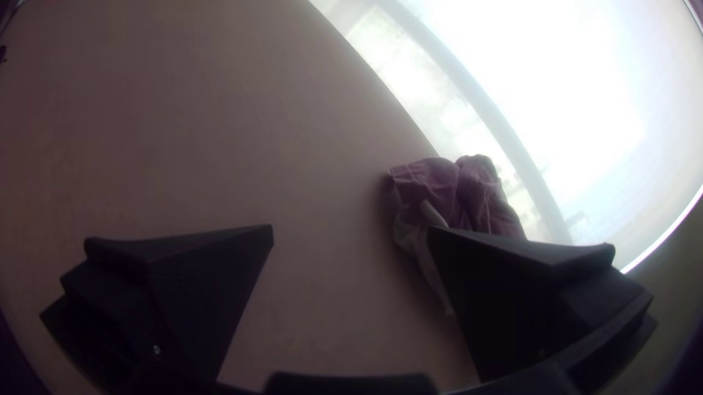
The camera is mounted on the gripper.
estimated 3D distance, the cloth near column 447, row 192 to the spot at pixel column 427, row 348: 16.4 cm.
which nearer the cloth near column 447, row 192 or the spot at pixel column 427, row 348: The spot at pixel column 427, row 348.
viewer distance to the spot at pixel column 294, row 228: 17.7 cm.
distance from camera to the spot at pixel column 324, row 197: 21.6 cm.
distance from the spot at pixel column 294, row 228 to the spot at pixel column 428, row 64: 67.9 cm.
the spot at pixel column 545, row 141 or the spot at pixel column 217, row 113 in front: The spot at pixel column 217, row 113.
